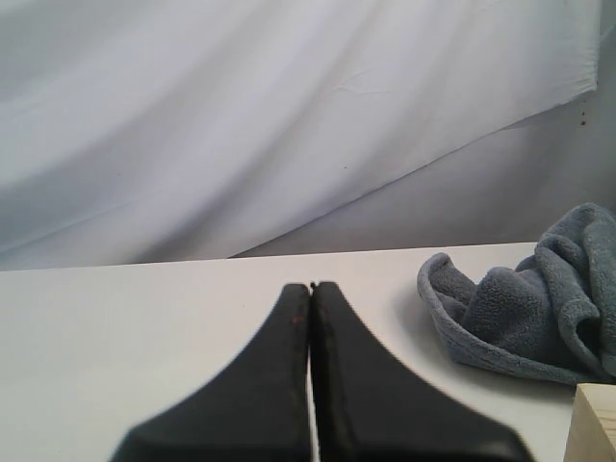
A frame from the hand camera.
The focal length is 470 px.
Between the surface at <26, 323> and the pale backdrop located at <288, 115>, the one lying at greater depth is the pale backdrop located at <288, 115>.
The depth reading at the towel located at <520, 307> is 33.2 centimeters.
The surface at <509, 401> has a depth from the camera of 33.1 centimeters.
